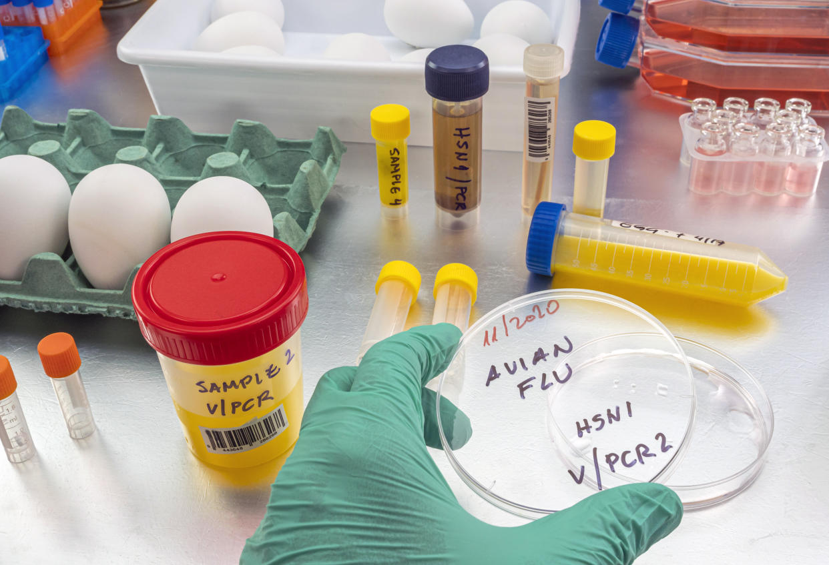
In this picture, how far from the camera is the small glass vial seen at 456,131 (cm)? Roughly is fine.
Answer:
49
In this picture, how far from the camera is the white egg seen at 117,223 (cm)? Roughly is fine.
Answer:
46
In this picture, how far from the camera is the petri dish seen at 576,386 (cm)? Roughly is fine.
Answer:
43
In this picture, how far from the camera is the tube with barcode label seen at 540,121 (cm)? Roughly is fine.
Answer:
49
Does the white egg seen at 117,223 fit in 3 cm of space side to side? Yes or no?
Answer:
No
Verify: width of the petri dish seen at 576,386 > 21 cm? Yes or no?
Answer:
No
